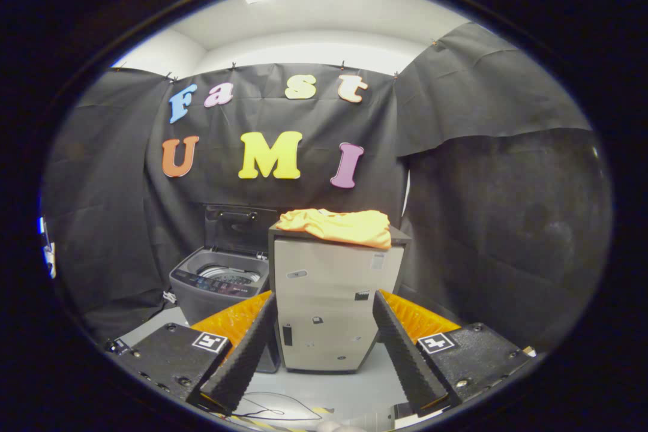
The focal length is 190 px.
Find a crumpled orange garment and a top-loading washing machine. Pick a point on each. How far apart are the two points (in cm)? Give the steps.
Crumpled orange garment: pixel (341, 227), depth ~ 52.4 cm
Top-loading washing machine: pixel (219, 288), depth ~ 53.4 cm
Offset in the image plane ~ 47.4 cm
Depth offset = 53.4 - 52.4 = 1.0 cm
Straight-line distance = sqrt(offset in the image plane**2 + depth offset**2) = sqrt(47.4**2 + 1.0**2) = 47.4 cm
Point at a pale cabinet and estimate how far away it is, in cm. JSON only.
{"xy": [333, 300], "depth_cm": 54.6}
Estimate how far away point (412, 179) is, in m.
1.005
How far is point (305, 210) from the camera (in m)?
0.606
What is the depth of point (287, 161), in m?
1.030
